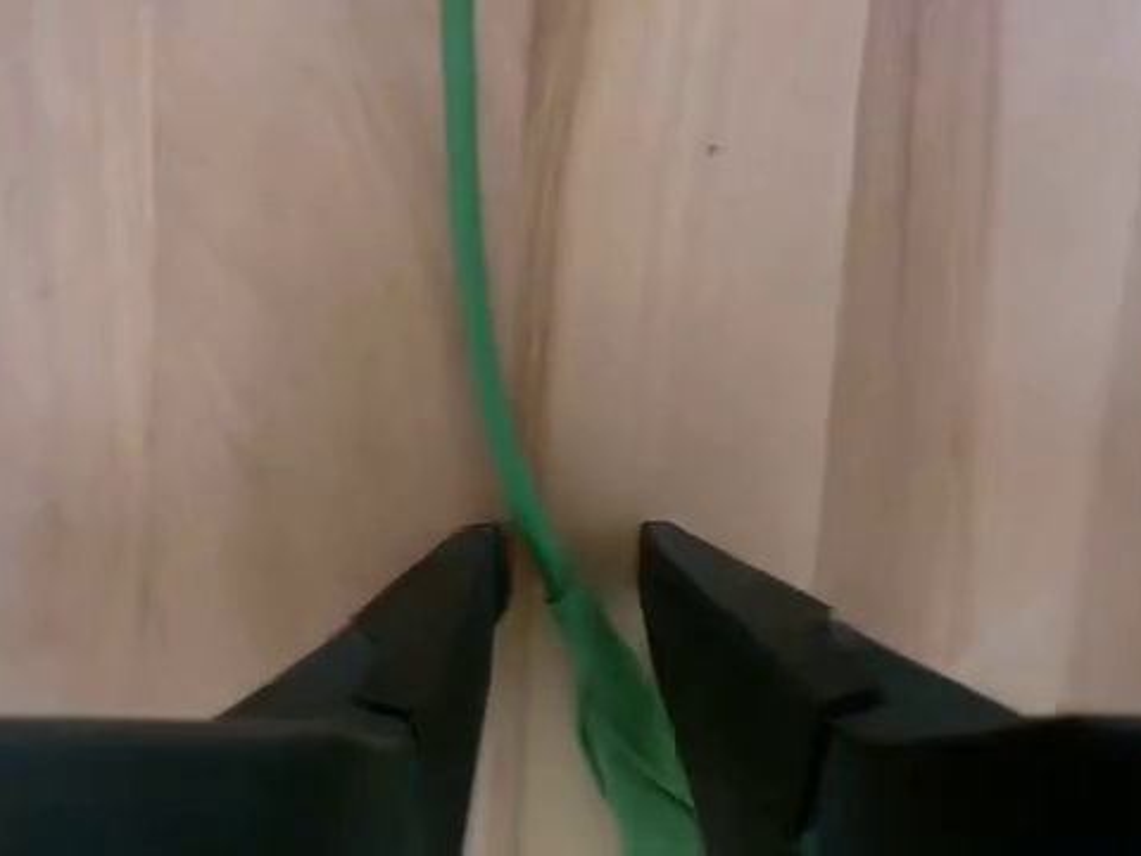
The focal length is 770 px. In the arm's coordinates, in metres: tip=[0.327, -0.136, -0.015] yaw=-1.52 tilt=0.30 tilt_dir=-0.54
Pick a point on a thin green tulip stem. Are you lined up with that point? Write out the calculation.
Thin green tulip stem: at (483, 334)
Where the gripper would land: (562, 569)
Error right in the picture ≈ -0.013 m
Error up in the picture ≈ 0.033 m
Picture right, in the arm's axes = (cos(yaw), sin(yaw)) = (cos(-1.52), sin(-1.52)) = (0.051, -0.999)
Picture up, in the arm's axes = (-sin(yaw), cos(yaw)) = (0.999, 0.051)
Move = error right * picture right + error up * picture up = -0.013 * (0.051, -0.999) + 0.033 * (0.999, 0.051) = (0.032, 0.015) m
New position = tip + move = (0.327, -0.136) + (0.032, 0.015) = (0.359, -0.121) m
Distance to move = sqrt(0.032^2 + 0.015^2) = 0.035 m
Lined up (within 0.02 m)? 0.035 >= 0.02, so no
